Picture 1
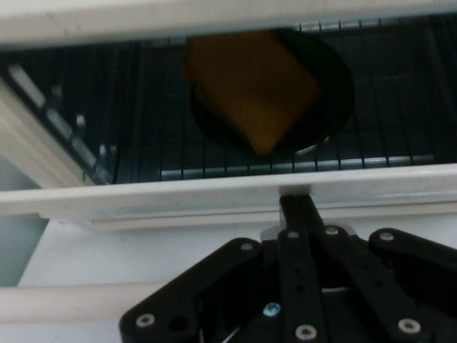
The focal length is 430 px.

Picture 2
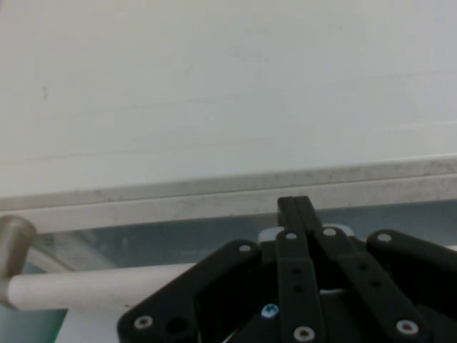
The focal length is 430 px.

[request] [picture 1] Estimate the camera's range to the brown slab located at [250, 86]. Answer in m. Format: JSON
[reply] {"answer_m": 0.417}
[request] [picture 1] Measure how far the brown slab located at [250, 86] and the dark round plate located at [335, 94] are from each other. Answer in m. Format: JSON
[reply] {"answer_m": 0.082}
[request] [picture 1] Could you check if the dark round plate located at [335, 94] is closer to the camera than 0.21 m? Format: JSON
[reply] {"answer": false}
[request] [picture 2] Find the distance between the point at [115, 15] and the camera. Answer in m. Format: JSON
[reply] {"answer_m": 0.298}
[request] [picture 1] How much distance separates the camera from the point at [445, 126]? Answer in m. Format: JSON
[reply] {"answer_m": 0.440}
